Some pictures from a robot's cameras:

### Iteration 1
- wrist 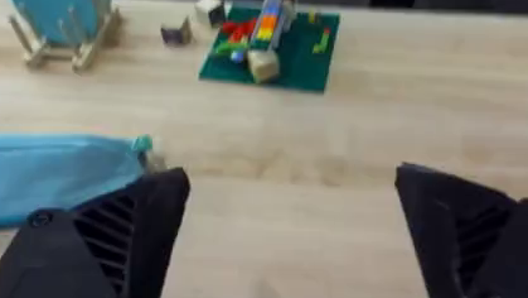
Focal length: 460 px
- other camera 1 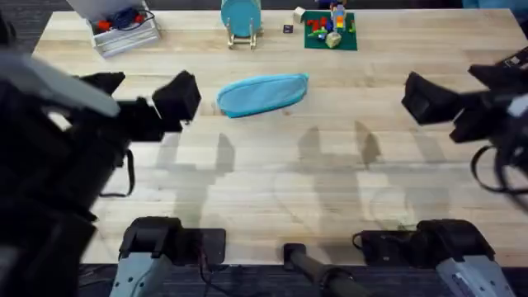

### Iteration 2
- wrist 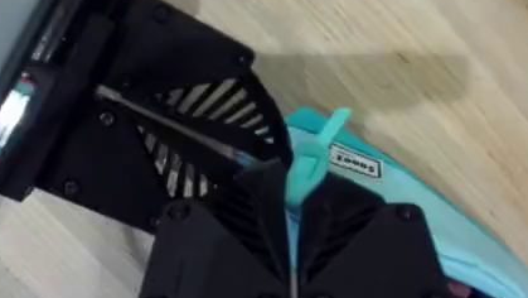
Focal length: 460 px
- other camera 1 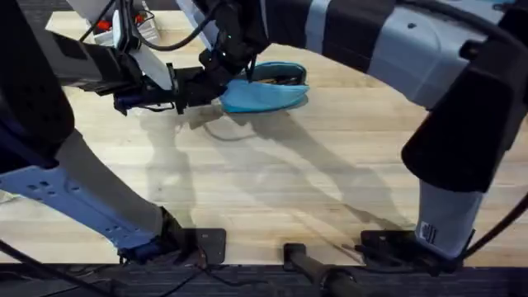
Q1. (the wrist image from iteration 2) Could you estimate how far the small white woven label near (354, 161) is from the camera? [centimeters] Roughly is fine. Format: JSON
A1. {"answer_cm": 22}

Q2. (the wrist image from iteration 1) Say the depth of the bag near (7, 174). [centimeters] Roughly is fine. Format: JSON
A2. {"answer_cm": 43}

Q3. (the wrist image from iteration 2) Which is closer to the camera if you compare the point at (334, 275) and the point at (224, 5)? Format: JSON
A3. {"answer": "point at (334, 275)"}

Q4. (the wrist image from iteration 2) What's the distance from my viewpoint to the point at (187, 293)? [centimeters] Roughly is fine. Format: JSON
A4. {"answer_cm": 13}

